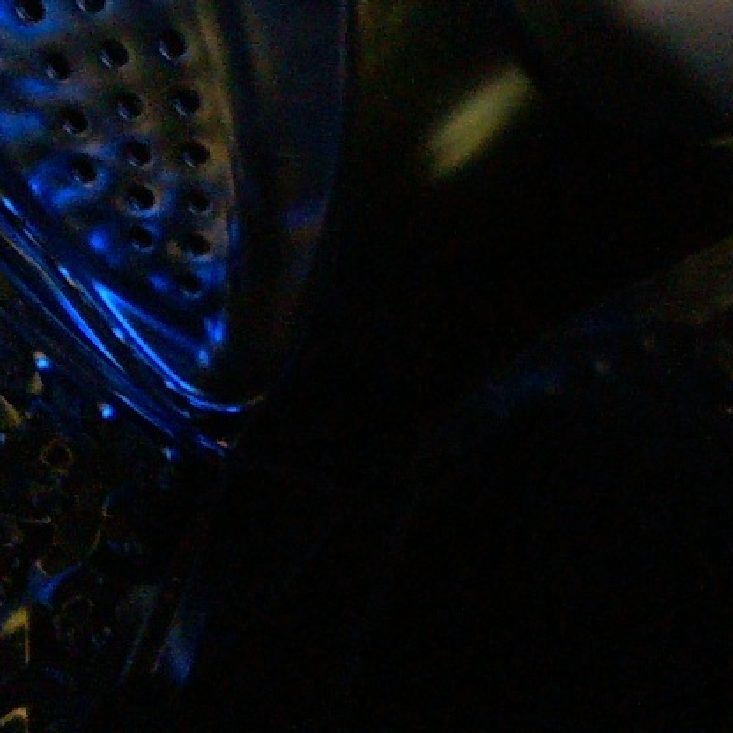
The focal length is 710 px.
jaw tip to the perforated steel drum near (80, 154) distance ... 19.8 cm
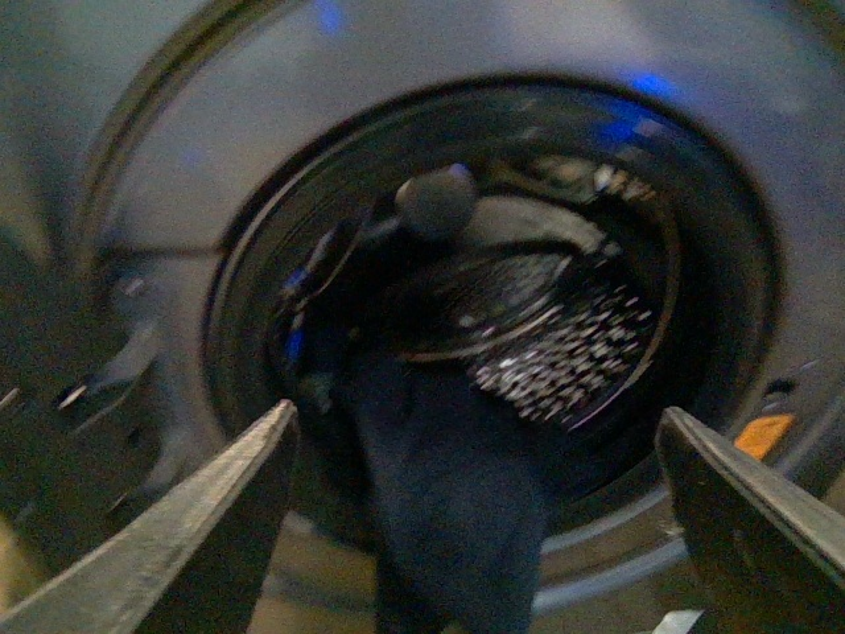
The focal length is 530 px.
jaw tip to the garment near (449, 517) distance ... 36.7 cm
